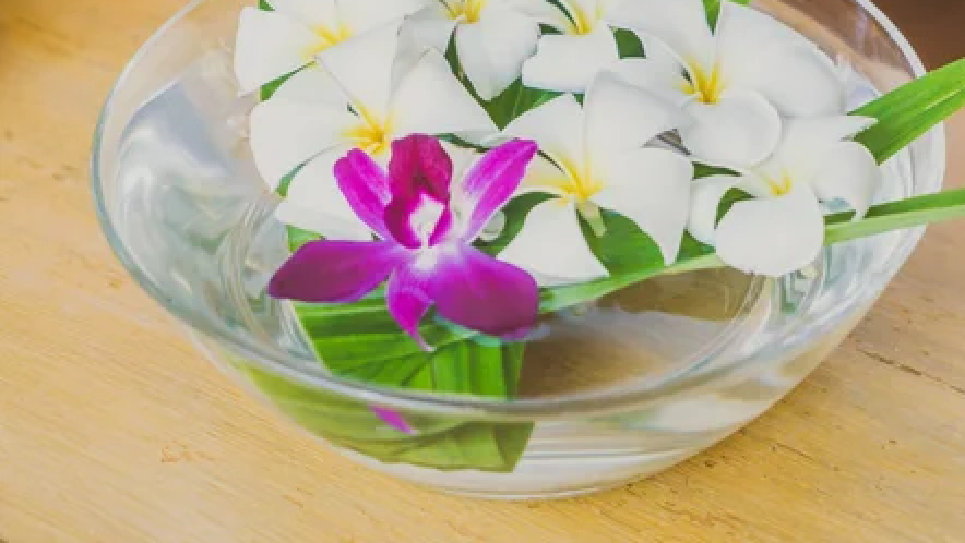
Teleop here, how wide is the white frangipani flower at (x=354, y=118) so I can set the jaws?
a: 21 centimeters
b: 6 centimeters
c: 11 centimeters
b
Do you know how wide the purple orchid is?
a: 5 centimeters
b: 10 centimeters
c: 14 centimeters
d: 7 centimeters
d
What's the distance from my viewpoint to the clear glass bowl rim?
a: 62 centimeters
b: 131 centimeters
a
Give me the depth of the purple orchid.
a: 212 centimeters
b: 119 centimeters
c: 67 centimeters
c
